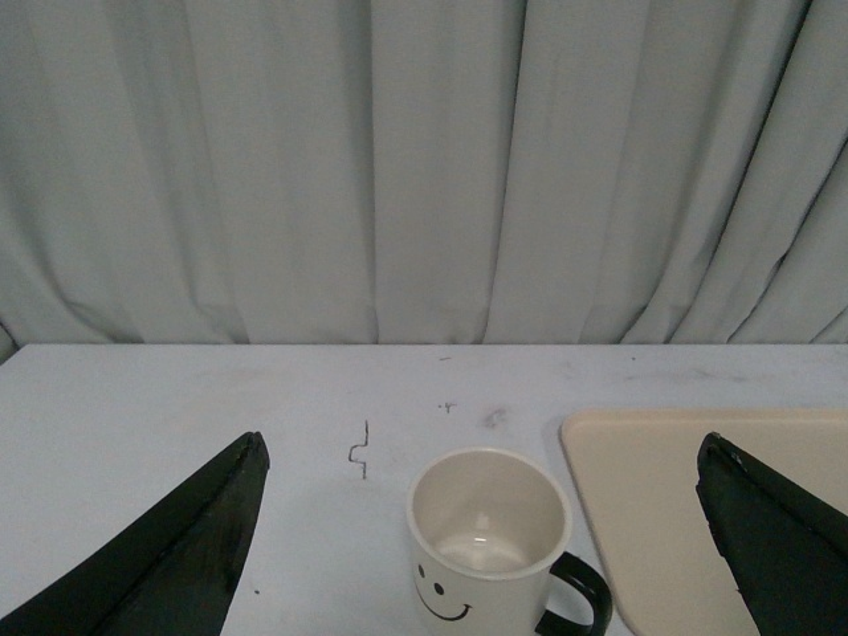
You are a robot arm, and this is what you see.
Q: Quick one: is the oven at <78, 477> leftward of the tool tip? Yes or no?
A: There isn't an oven in this view.
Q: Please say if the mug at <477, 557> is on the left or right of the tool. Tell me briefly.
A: Looks like right.
